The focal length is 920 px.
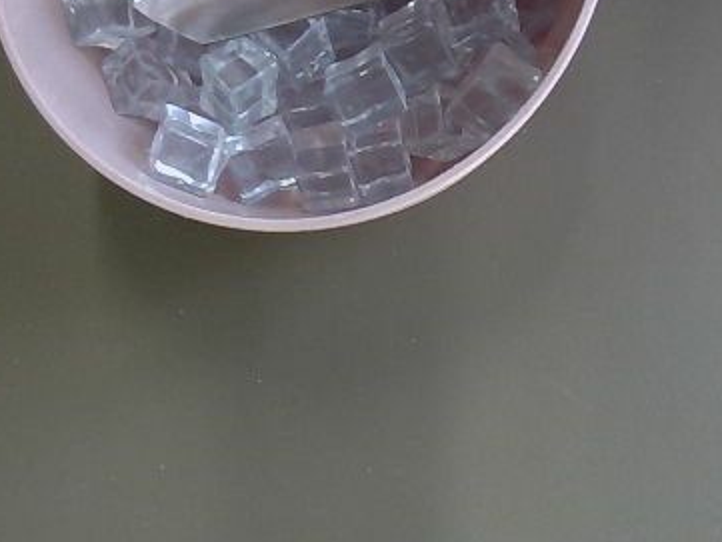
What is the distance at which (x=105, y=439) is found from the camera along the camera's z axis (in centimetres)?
37.9

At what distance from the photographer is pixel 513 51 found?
0.312 metres

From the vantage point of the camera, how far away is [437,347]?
36.0 centimetres

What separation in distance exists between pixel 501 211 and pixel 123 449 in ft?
0.587

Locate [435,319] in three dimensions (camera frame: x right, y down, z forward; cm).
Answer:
(2.9, 1.9, 36.1)

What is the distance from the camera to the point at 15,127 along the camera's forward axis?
0.401 metres

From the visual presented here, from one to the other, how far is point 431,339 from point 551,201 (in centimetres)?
7.1

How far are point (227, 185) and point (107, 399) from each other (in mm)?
111

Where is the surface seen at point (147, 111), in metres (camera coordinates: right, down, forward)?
(-0.074, -0.056, 0.336)

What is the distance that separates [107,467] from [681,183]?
0.254 meters

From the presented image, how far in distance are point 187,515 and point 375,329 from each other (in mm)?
106

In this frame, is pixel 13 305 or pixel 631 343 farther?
pixel 13 305

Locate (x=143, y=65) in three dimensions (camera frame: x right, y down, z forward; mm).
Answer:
(-76, -72, 337)

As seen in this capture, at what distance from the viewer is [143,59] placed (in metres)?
0.337

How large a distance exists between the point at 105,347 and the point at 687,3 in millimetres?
268

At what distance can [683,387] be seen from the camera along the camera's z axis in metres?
0.342

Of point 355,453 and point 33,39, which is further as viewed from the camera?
point 355,453

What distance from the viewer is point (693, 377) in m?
0.341

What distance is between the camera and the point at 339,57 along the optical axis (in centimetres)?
33.5

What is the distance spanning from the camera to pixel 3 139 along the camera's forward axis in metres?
0.402

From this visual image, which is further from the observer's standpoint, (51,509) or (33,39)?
(51,509)
